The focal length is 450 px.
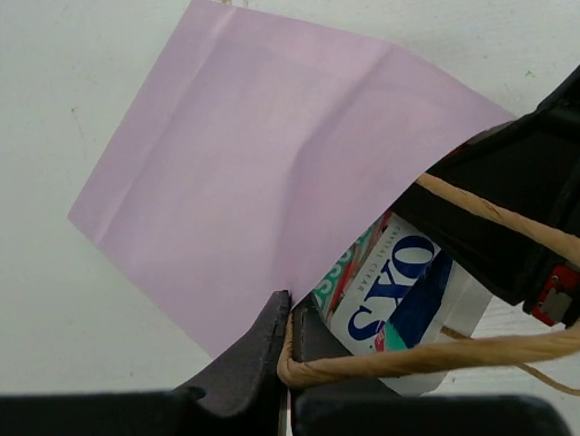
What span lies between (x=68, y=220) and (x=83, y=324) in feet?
0.262

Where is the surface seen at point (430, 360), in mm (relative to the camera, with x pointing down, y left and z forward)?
(25, -25, 77)

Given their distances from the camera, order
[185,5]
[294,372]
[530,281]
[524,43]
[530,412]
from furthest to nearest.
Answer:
[185,5] → [524,43] → [530,281] → [294,372] → [530,412]

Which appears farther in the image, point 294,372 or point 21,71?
point 21,71

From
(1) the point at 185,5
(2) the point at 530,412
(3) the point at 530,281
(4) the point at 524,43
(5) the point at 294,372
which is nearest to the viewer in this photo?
(2) the point at 530,412

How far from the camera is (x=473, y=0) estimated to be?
310 mm

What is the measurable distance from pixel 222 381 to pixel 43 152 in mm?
337

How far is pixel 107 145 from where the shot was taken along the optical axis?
0.338 metres

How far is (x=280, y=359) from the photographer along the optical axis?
8.9 centimetres

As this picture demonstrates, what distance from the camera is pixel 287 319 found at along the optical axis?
0.115m

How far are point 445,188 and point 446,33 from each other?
202mm

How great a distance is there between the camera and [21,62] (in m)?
0.358

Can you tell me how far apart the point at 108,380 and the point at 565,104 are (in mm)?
343

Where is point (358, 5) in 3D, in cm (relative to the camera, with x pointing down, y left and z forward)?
(-15.4, -5.0, 32.2)

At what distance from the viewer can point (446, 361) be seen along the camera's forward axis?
7.6 centimetres

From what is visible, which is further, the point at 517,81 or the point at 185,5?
the point at 185,5

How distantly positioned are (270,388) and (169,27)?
1.075ft

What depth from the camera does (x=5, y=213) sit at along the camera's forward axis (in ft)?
1.171

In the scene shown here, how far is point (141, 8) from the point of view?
0.345m

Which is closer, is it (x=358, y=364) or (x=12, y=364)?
(x=358, y=364)

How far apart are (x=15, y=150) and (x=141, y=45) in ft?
0.416

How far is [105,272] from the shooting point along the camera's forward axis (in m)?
0.344

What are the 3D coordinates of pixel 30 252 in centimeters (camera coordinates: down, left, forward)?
(2.6, 19.8, 35.3)
